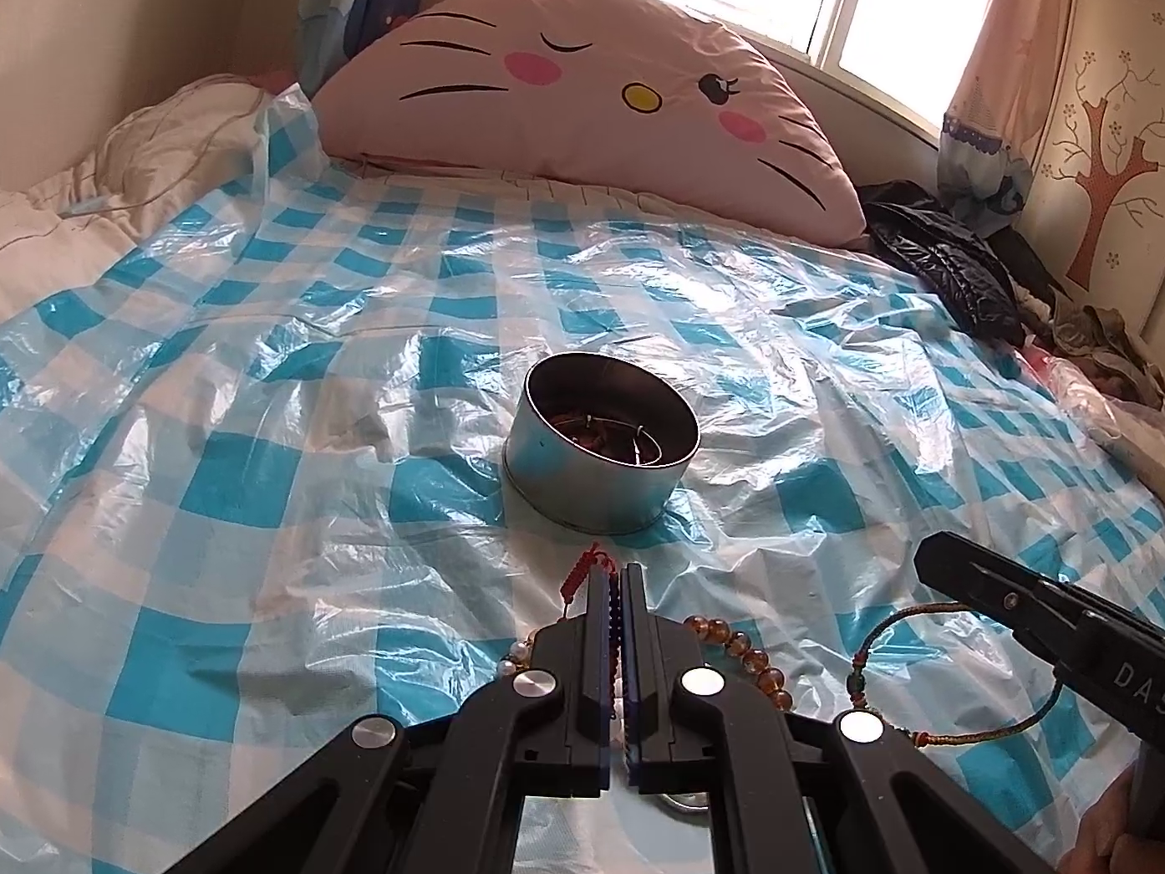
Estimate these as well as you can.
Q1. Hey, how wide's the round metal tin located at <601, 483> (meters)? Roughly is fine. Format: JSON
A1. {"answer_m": 0.09}

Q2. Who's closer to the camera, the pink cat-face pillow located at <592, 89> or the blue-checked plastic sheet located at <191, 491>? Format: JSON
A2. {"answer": "blue-checked plastic sheet"}

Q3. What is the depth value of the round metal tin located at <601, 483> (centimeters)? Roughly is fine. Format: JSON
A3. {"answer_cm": 24}

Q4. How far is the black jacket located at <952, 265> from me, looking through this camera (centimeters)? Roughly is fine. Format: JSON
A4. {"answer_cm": 84}

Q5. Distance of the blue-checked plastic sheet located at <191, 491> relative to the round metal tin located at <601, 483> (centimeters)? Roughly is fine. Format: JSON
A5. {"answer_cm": 21}

